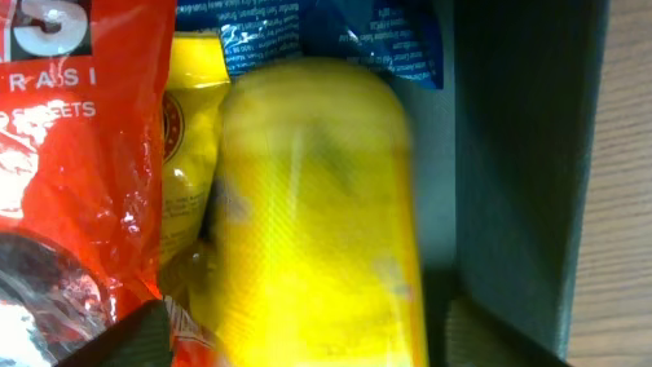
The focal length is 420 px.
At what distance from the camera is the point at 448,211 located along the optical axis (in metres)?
0.173

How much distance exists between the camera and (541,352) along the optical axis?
0.068 m

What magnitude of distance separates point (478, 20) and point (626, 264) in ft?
0.446

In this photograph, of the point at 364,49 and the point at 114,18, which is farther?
the point at 364,49

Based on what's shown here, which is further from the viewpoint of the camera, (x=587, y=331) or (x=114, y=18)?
(x=587, y=331)

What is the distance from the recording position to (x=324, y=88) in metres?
0.099

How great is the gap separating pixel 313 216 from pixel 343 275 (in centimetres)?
1.5

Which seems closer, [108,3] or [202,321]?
[108,3]

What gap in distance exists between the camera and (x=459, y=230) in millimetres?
175

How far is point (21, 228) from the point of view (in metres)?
0.085

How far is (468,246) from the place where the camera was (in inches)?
6.70

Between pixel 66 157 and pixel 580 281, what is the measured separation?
20.7cm

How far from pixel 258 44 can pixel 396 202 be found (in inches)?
2.11

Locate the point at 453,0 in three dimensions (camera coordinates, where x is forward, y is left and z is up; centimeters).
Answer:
(14.4, -4.3, 6.2)

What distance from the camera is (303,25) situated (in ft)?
0.353

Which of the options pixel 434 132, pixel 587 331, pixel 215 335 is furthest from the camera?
pixel 587 331

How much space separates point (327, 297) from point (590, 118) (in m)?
0.065

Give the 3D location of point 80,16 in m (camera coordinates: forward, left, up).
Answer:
(0.081, 0.049, 0.034)

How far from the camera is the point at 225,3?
10.3cm

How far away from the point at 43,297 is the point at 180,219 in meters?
0.035

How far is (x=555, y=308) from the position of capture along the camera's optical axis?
10.2cm

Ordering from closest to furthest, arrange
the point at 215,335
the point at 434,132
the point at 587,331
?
the point at 215,335, the point at 434,132, the point at 587,331

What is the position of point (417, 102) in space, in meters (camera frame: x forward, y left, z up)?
(0.155, -0.033, 0.030)
